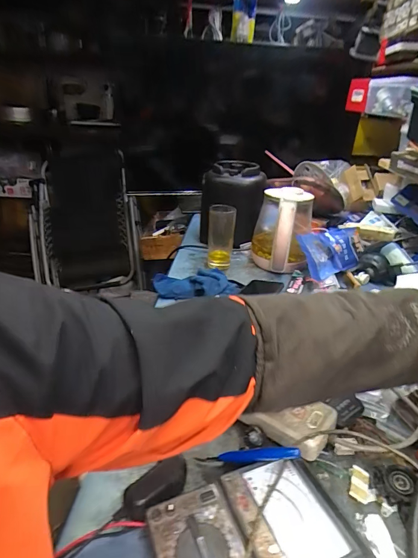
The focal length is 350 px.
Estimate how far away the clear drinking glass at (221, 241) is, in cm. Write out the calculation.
Edges: (222, 204), (218, 269)
Actual size ~ 16.6 cm
Size in the image = sqrt((222 - 218)**2 + (269 - 204)**2) = 65 px
Distance from the camera = focal length * actual size / size in the image = 350 * 16.6 / 65 = 89.4 cm
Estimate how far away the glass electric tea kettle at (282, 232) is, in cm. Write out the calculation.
Edges: (291, 186), (273, 272)
Actual size ~ 22.5 cm
Size in the image = sqrt((291 - 273)**2 + (272 - 186)**2) = 88 px
Distance from the camera = focal length * actual size / size in the image = 350 * 22.5 / 88 = 89.5 cm
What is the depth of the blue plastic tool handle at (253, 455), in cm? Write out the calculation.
Edges: (217, 459), (300, 451)
Actual size ~ 9.0 cm
Size in the image = sqrt((300 - 217)**2 + (459 - 451)**2) = 83 px
Distance from the camera = focal length * actual size / size in the image = 350 * 9.0 / 83 = 38.0 cm
